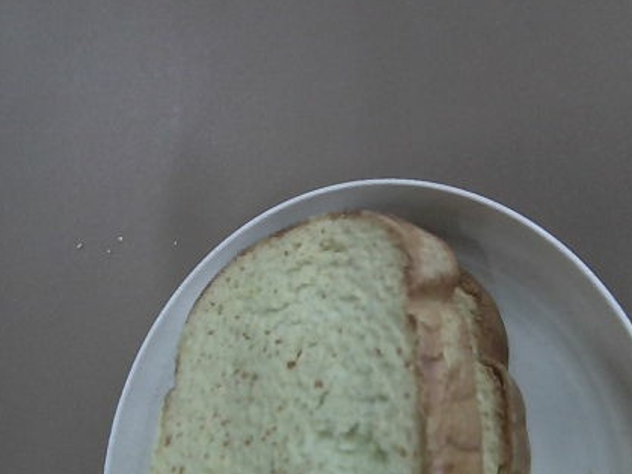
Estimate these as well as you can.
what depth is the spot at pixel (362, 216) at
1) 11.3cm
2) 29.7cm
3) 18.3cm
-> 3)
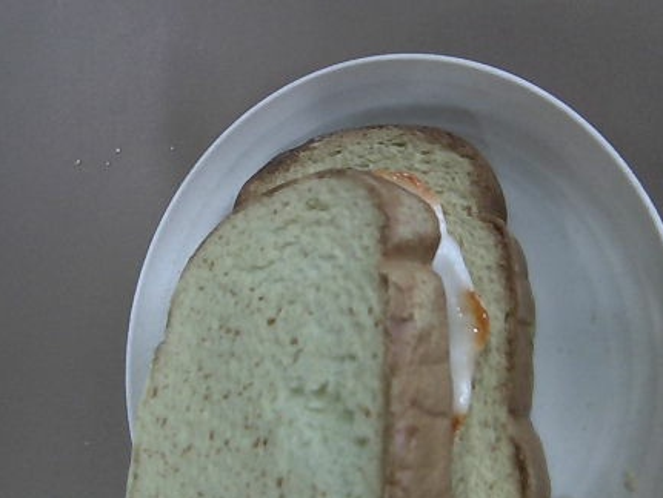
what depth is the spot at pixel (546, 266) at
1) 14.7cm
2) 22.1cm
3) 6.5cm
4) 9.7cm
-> 2)
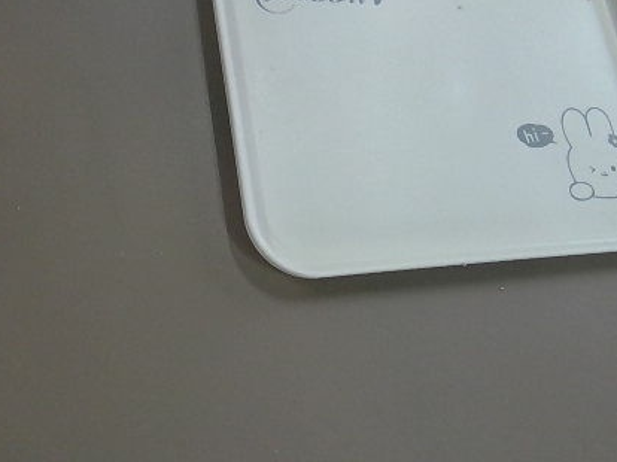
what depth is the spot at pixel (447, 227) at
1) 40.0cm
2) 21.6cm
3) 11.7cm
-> 1)
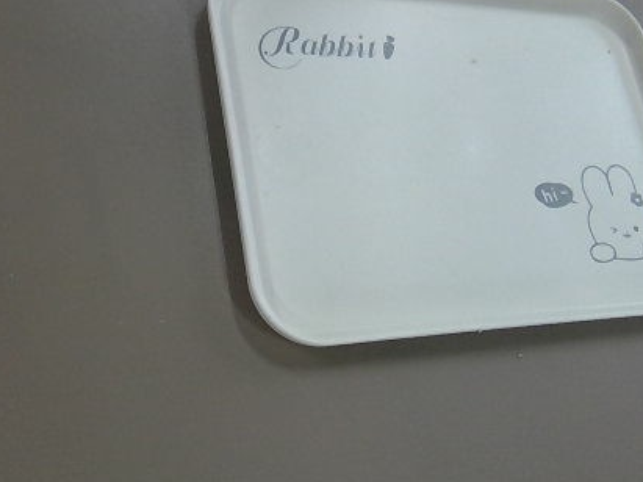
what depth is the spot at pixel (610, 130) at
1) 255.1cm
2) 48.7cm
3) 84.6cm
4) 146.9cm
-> 2)
